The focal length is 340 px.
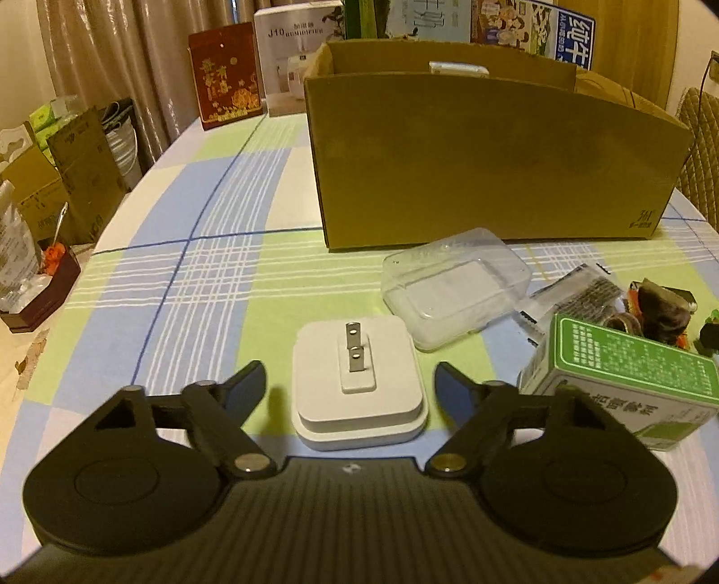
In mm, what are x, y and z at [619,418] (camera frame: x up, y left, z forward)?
(-65, -129, 112)

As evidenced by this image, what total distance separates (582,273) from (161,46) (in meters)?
1.604

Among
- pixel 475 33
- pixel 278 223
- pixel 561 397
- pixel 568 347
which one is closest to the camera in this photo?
pixel 561 397

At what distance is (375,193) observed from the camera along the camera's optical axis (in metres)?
0.215

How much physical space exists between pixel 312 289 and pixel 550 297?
15.7 cm

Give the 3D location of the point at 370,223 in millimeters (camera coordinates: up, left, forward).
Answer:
(43, -14, 233)

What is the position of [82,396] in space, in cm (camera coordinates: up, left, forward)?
(-7.7, 18.4, 16.5)

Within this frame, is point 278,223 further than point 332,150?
Yes

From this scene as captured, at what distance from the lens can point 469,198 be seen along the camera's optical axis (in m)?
0.217

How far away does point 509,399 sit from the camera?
87 mm

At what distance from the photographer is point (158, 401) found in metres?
0.085

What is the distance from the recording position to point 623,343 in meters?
0.111

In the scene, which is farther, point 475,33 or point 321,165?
point 475,33

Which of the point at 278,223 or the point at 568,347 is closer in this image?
the point at 568,347

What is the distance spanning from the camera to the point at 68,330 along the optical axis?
20.6cm

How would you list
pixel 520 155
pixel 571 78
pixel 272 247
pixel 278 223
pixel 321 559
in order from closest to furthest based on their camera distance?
pixel 321 559
pixel 520 155
pixel 272 247
pixel 278 223
pixel 571 78

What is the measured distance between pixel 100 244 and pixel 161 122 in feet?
4.286

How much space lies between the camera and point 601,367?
0.106 meters

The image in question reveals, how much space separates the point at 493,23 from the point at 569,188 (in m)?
0.442

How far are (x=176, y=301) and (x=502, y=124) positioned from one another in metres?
0.254

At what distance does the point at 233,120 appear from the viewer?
1.612 ft

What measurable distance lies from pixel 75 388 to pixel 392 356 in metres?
0.219

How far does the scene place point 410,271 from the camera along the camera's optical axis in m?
0.203
